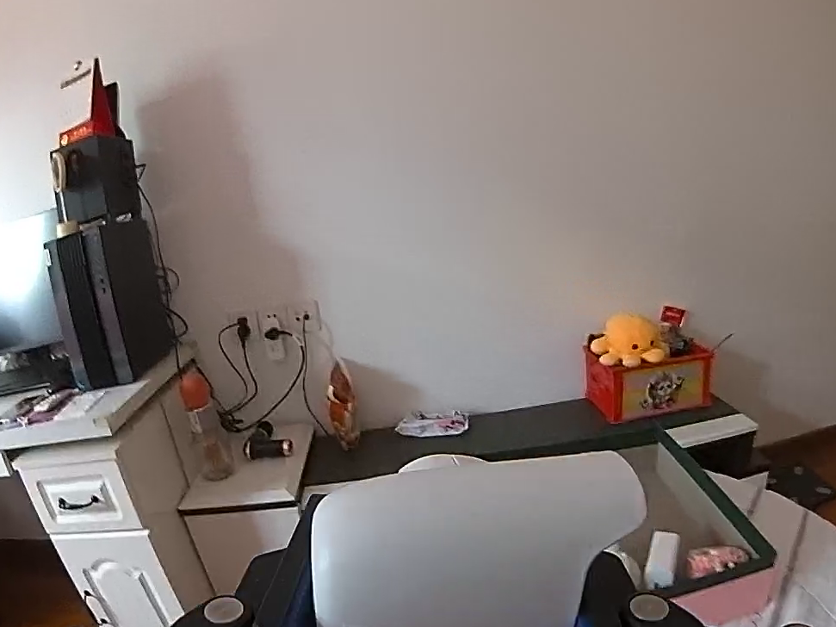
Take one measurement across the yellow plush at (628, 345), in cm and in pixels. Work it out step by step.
Real span ≈ 13.6 cm
Opposite edges: (628, 313), (628, 366)
Apparent span = 366 - 313 = 53 px
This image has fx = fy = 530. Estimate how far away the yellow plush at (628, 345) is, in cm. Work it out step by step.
Depth = focal length × real span / apparent span = 530 × 13.6 / 53 = 136.0 cm
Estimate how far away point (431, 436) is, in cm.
138.9
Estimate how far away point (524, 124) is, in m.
1.292
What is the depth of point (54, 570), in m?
1.456
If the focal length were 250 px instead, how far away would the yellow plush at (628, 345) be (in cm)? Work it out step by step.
Depth = focal length × real span / apparent span = 250 × 13.6 / 53 = 64.2 cm
